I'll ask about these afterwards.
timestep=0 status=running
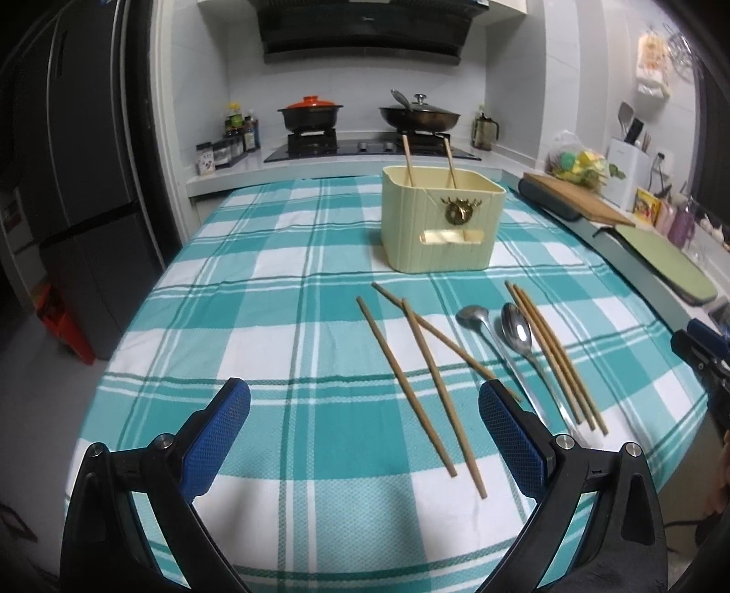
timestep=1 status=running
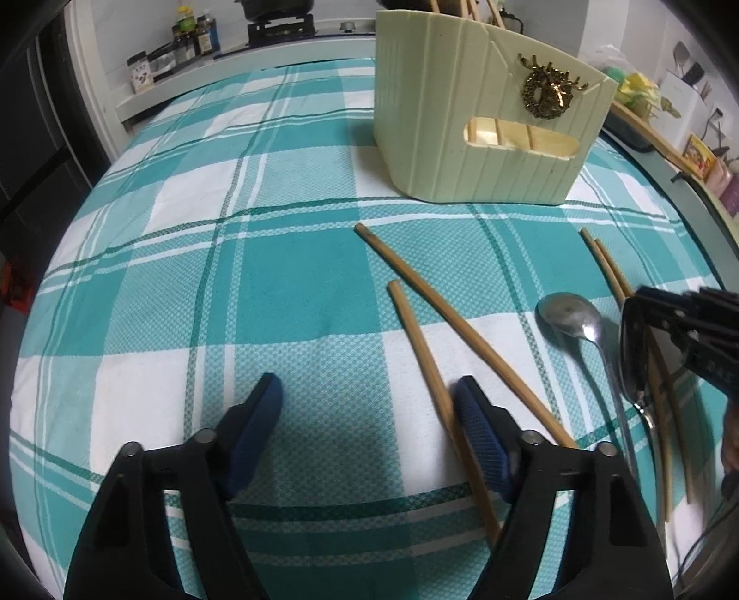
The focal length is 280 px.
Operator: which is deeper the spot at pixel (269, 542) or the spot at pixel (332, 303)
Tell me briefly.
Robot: The spot at pixel (332, 303) is further.
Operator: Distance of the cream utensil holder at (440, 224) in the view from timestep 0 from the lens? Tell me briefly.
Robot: Looks like 33.9 centimeters.
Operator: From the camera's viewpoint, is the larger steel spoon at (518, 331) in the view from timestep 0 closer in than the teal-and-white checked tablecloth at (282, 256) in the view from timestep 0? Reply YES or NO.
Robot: YES
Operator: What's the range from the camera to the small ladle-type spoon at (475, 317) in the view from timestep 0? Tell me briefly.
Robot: Roughly 29.6 centimeters.
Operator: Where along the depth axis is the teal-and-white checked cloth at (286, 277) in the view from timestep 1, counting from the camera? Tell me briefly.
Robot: Looks like 14.6 centimeters.
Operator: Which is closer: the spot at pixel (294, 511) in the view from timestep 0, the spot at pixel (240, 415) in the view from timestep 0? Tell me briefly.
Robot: The spot at pixel (240, 415) in the view from timestep 0 is in front.
